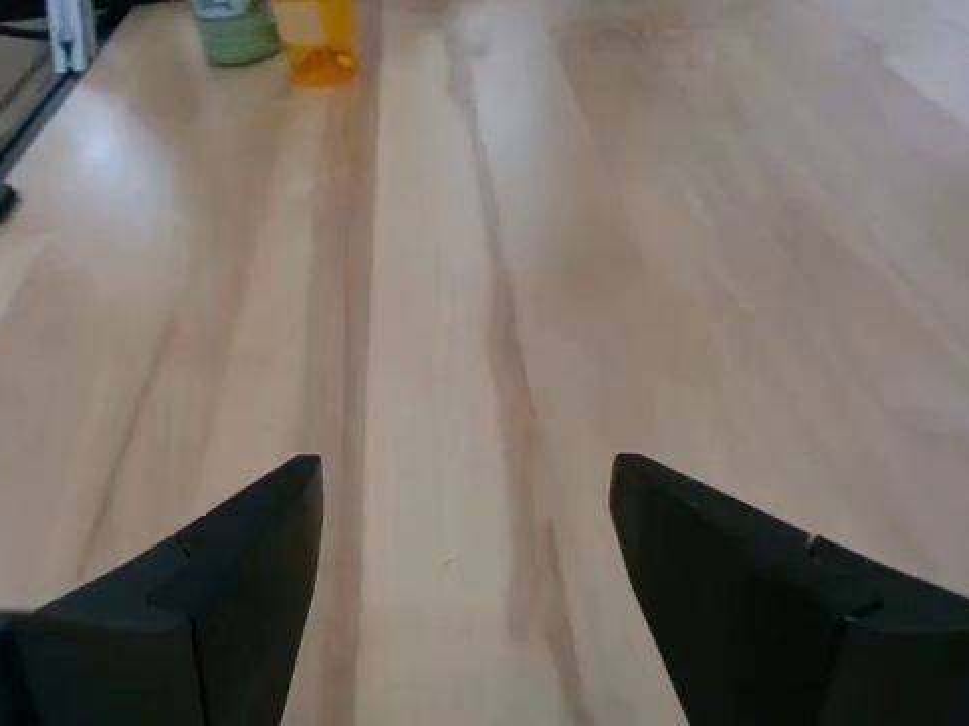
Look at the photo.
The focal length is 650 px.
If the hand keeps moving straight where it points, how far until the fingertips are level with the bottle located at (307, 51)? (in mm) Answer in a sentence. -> The along-axis distance from the fingertips to the bottle located at (307, 51) works out to 272 mm.
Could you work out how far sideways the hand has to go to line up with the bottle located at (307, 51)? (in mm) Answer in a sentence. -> To line the gripper up with the bottle located at (307, 51), it needs to move 60 mm to the left.
